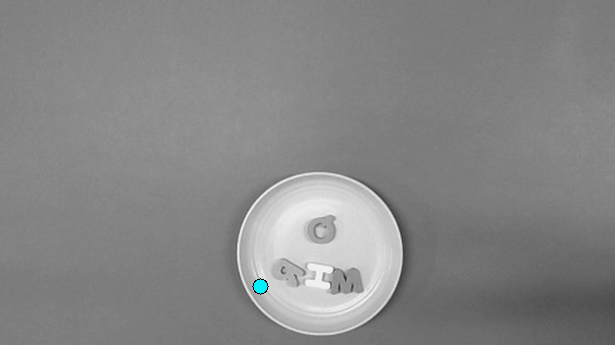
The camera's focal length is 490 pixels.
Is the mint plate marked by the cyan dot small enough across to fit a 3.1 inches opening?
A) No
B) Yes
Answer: A)
